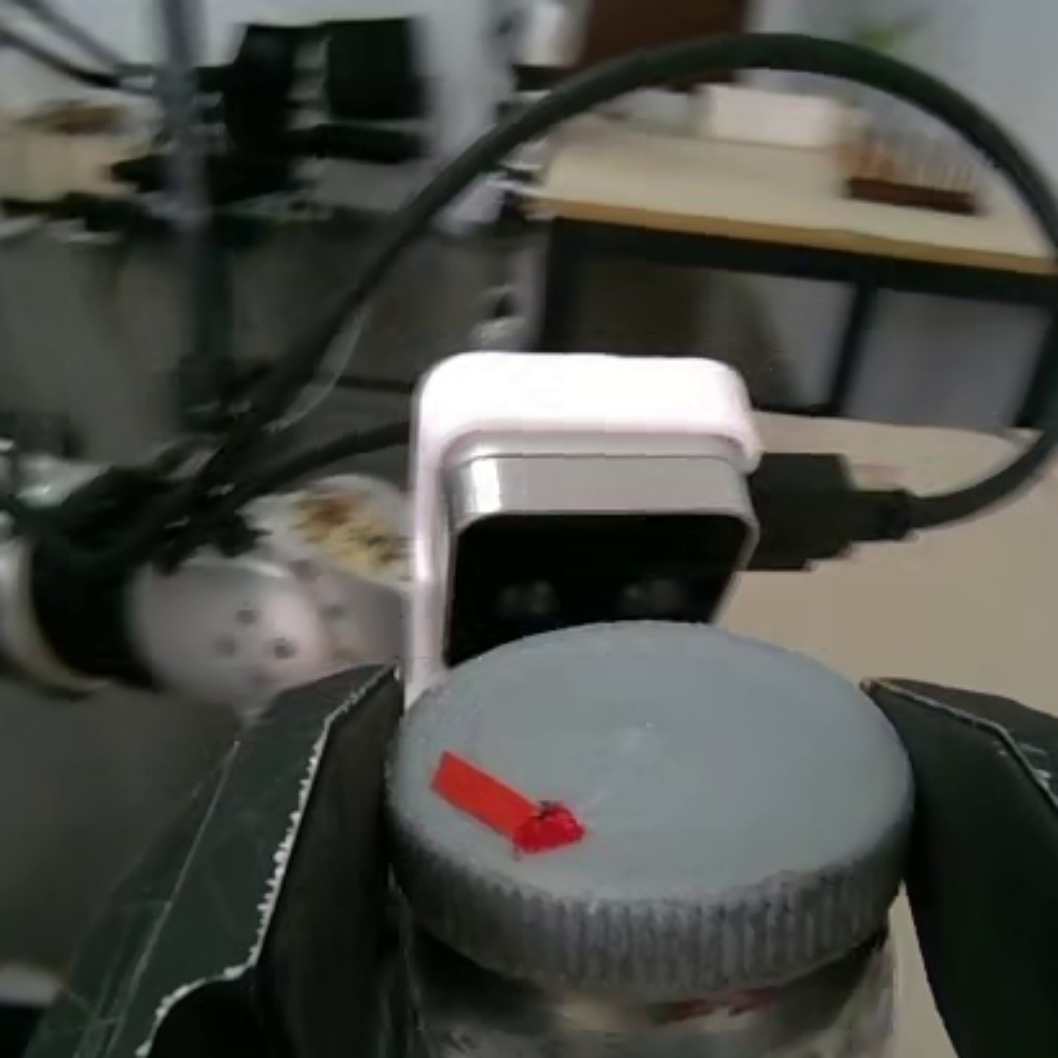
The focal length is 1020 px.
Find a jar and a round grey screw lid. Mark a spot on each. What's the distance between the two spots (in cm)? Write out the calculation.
Jar: pixel (670, 971), depth ~ 7.4 cm
Round grey screw lid: pixel (732, 778), depth ~ 8.5 cm
Gap across the image ~ 1.4 cm
Depth gap = 8.5 - 7.4 = 1.1 cm
Distance = sqrt(gap across the image**2 + depth gap**2) = sqrt(1.4**2 + 1.1**2) = 1.8 cm
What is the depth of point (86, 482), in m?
0.29
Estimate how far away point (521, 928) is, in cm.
7.4
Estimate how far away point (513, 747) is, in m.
0.09
